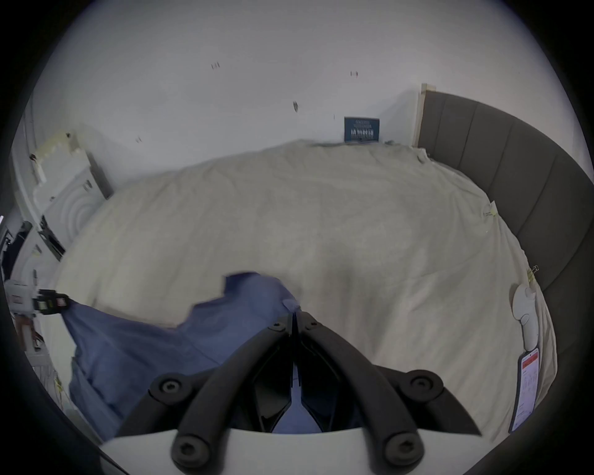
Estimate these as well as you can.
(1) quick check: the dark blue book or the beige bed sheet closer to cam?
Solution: the beige bed sheet
